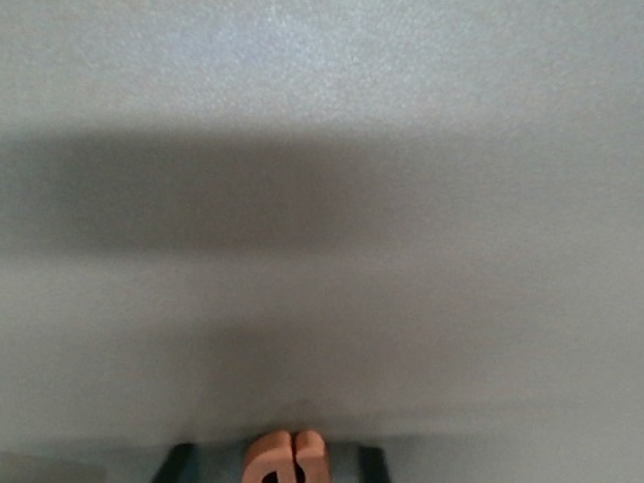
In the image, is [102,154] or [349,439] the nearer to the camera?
[102,154]

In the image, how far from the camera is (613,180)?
142 mm

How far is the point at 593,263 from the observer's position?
0.146 m

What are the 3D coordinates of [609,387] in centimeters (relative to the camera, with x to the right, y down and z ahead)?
(8.4, 4.3, 15.4)

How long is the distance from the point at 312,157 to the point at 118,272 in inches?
2.27

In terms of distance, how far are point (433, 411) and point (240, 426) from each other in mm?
55

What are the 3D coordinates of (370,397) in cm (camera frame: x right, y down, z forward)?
(1.4, 4.4, 15.0)

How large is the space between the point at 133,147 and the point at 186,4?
0.035 m

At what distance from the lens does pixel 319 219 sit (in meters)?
0.139

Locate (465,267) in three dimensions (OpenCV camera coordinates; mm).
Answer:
(38, 7, 144)

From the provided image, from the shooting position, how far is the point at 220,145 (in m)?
0.133

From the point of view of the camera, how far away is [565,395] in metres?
0.154

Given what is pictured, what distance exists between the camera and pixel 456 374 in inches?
5.91

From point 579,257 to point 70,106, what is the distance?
0.135m

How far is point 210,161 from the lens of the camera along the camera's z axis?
134mm

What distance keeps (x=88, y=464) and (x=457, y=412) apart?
0.350 ft

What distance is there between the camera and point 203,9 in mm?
127

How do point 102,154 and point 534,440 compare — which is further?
point 534,440

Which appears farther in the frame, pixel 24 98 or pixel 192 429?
pixel 192 429

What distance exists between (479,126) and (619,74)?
0.120ft

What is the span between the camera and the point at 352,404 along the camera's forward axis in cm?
15.0
